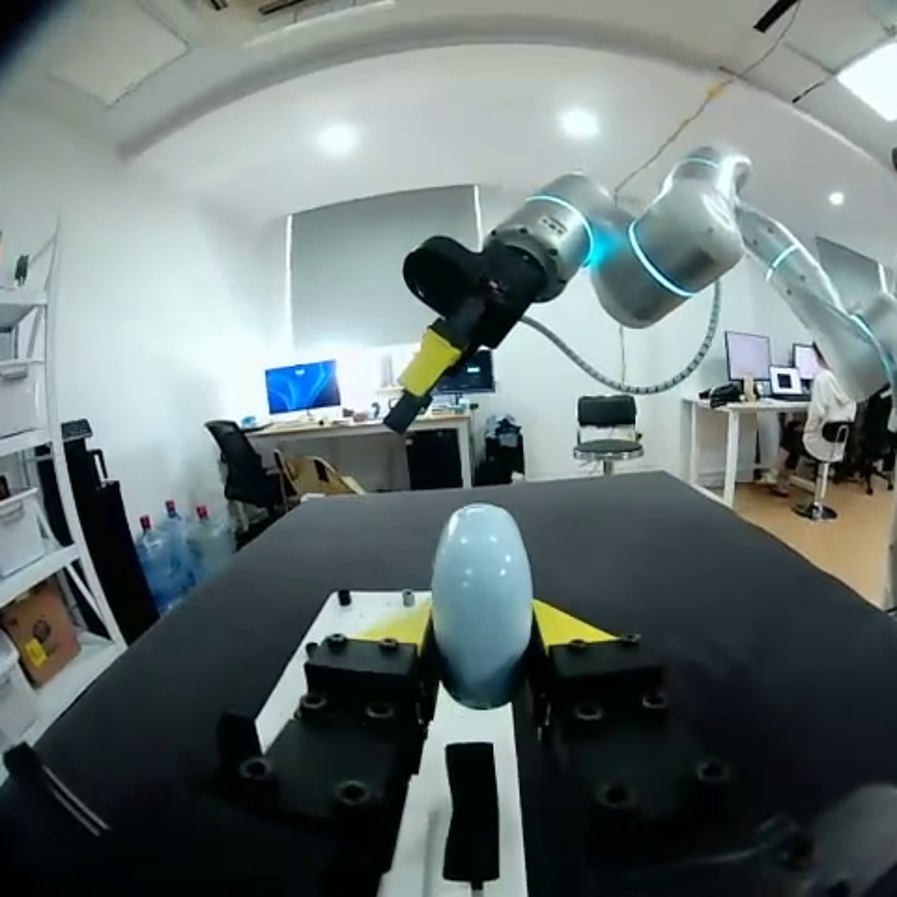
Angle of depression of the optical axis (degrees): 10 deg
